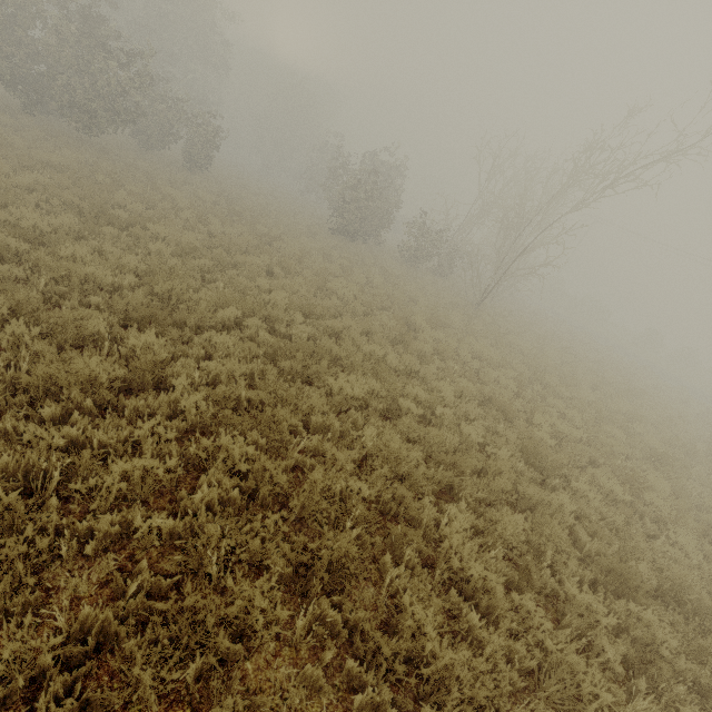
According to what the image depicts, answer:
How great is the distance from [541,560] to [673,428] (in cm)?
1343

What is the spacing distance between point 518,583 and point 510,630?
30.1 inches

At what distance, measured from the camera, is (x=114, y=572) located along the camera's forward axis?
3047 mm

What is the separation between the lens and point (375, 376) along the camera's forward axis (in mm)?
7914

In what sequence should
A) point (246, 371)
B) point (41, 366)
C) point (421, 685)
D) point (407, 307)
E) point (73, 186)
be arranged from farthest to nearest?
1. point (407, 307)
2. point (73, 186)
3. point (246, 371)
4. point (41, 366)
5. point (421, 685)

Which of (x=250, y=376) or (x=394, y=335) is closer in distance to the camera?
(x=250, y=376)

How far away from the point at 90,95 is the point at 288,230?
10659mm

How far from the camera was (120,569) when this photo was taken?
3295 mm

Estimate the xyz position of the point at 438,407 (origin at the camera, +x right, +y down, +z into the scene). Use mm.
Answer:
(1794, 1120, 7707)

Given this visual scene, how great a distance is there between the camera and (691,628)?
4.73m

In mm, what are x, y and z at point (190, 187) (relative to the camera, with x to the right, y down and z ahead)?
(-8977, -9158, 19344)

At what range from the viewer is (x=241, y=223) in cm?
1662

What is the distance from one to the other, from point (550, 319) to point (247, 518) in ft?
103

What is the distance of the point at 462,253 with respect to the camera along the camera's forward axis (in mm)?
26516

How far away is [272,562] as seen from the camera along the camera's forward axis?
368 centimetres

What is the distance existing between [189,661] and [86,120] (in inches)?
941

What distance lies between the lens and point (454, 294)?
22406 millimetres

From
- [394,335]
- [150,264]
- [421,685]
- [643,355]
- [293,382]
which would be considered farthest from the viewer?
[643,355]

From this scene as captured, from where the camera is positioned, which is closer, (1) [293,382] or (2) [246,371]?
(2) [246,371]

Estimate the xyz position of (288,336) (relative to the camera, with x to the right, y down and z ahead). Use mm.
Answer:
(-1622, -469, 8578)

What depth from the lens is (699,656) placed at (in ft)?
14.5

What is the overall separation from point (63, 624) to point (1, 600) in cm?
55

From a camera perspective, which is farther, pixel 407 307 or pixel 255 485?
pixel 407 307
